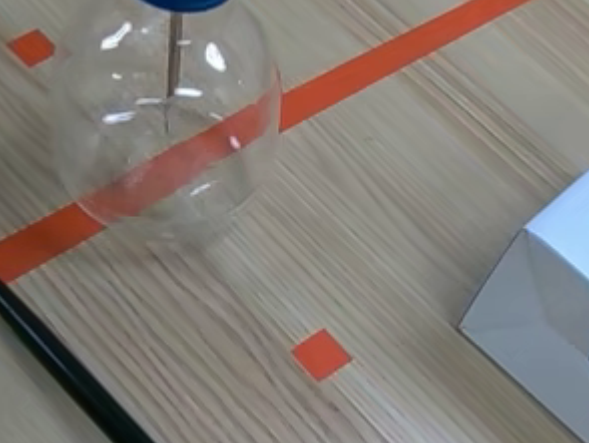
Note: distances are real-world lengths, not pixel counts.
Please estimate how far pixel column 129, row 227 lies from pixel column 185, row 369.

0.064 m.

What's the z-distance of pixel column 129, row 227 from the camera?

0.333 m.

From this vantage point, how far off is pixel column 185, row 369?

0.319 m.

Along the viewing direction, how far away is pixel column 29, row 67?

0.403 m.

